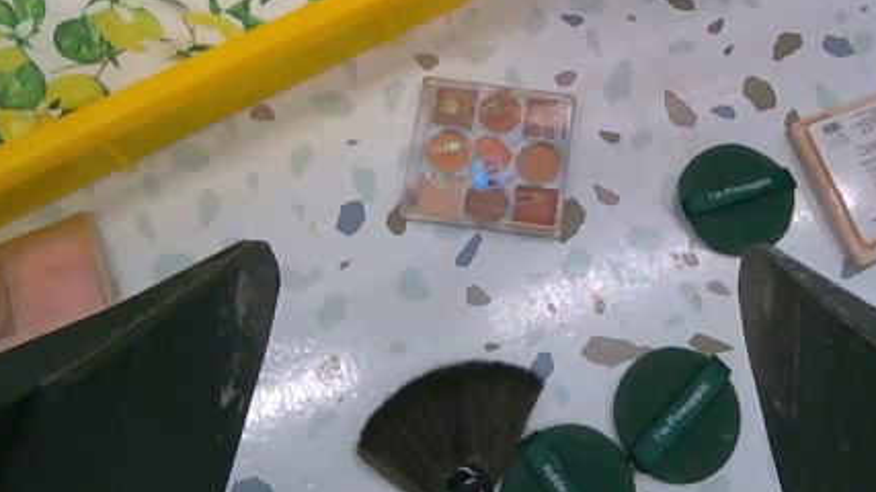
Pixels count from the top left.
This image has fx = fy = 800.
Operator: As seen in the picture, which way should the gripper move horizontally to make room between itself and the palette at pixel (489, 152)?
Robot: Right.
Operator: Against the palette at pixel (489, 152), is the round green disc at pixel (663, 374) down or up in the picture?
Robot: Down.
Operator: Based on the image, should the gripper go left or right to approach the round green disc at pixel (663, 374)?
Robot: Right.
